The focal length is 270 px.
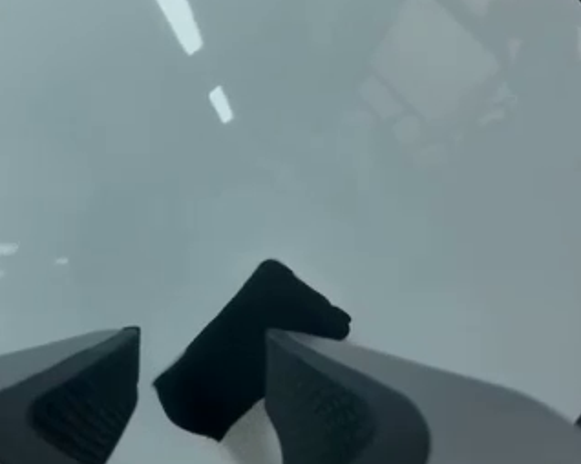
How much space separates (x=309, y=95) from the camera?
171mm

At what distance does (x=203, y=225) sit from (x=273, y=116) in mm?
84

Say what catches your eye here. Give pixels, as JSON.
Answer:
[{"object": "eraser", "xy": [249, 342]}]

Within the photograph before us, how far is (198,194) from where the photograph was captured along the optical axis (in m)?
0.167

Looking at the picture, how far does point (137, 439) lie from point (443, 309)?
234mm

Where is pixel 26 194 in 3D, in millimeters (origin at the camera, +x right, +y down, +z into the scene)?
(-210, -25, 155)

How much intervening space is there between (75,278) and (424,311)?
0.791 feet

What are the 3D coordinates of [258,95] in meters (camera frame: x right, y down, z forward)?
(-0.017, -0.089, 0.168)

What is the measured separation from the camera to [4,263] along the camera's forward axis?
6.14 inches

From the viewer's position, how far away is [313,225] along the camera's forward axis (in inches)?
6.87

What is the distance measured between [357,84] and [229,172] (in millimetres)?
103

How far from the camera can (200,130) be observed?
0.165 meters

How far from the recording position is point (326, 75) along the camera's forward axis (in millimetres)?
171

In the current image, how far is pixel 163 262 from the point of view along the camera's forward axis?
0.551 feet

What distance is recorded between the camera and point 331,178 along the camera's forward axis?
174 millimetres
